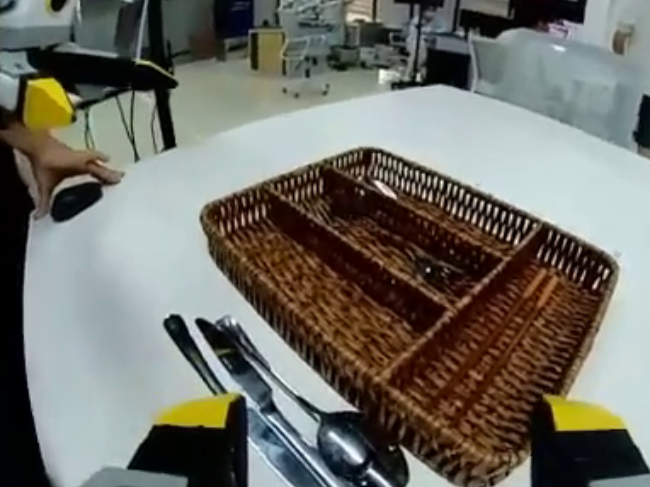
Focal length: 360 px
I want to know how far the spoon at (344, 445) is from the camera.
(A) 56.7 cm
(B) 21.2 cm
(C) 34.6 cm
(B) 21.2 cm
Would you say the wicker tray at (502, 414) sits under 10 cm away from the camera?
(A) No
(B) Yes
(A) No
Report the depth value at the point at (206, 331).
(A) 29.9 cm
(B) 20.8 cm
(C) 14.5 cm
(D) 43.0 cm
(A) 29.9 cm
